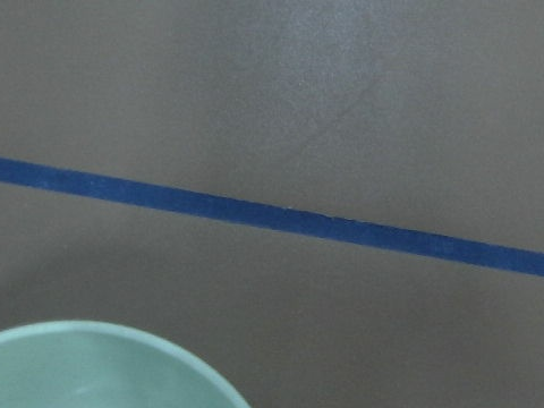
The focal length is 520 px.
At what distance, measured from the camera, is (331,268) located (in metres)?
0.21

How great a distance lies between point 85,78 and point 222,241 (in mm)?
90

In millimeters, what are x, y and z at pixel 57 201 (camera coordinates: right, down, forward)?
(-87, -1, 217)

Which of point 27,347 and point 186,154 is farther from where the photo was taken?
point 186,154

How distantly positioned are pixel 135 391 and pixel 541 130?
19.7 cm

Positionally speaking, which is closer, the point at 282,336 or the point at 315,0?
the point at 282,336

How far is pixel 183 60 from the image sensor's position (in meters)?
0.23

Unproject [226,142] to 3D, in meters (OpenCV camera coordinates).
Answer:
(-0.019, -0.026, 0.221)

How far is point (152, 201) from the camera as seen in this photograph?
0.714ft

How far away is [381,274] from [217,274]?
0.221ft

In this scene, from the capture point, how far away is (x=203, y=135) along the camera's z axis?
0.22 meters

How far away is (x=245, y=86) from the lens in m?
0.23

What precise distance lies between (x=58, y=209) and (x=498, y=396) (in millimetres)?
194

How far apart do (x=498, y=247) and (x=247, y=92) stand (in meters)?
0.12

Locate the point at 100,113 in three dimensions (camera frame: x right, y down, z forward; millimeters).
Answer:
(-71, -37, 223)

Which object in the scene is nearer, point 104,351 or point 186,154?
point 104,351

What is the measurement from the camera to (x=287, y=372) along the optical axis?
208 mm

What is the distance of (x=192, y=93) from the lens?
0.22 metres

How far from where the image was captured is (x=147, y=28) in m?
0.23

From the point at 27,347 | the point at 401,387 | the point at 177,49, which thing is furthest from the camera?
the point at 177,49

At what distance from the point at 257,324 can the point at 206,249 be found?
0.120 feet

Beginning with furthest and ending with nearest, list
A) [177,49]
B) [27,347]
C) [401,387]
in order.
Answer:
[177,49], [401,387], [27,347]

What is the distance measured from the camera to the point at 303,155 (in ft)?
0.72
